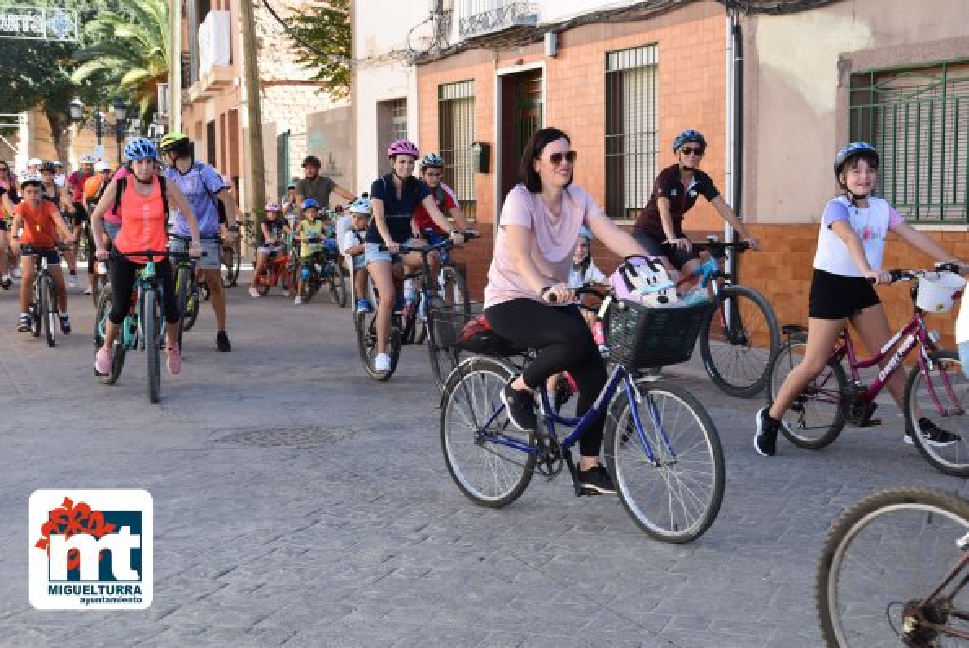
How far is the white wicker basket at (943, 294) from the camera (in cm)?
680.1
